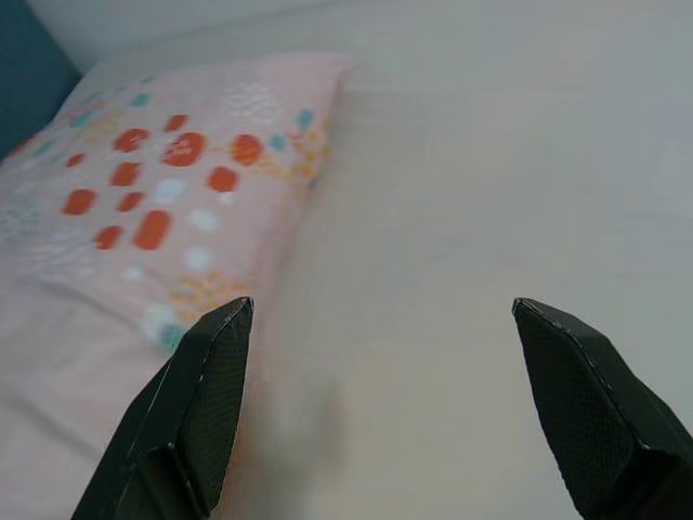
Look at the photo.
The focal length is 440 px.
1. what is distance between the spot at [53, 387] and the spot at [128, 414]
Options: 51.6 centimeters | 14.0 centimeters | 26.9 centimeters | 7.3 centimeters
26.9 centimeters
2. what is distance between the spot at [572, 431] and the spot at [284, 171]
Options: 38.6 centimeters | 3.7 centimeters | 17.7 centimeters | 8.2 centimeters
38.6 centimeters
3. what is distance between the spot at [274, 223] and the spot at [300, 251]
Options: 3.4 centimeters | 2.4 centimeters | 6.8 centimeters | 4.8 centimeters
4.8 centimeters
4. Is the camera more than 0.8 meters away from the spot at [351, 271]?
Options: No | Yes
No
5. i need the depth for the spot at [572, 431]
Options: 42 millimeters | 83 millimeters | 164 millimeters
83 millimeters
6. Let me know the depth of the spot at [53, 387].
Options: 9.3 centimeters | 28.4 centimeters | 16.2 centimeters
28.4 centimeters
